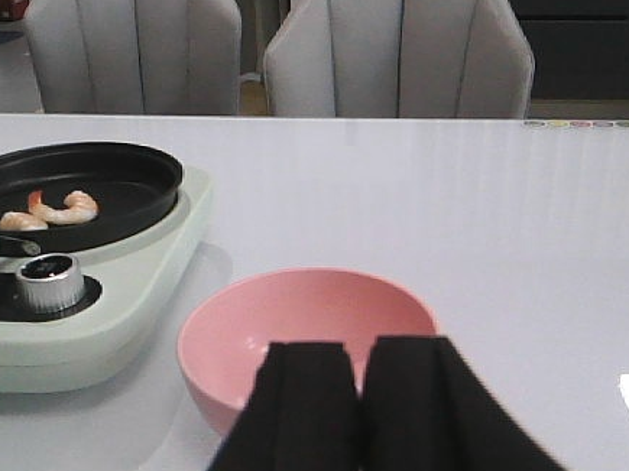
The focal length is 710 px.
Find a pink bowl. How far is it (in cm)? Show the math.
Location: (352, 308)
Edge pixels: (185, 375), (408, 291)
Size in pixels = √((408 - 185)² + (375 - 291)²) = 238 px
Real size ≈ 12.5 cm
Depth = focal length · real size / size in pixels = 710 · 12.5 / 238 = 37.3 cm
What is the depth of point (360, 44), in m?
1.33
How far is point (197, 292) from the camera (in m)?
0.51
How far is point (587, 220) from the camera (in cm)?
62.4
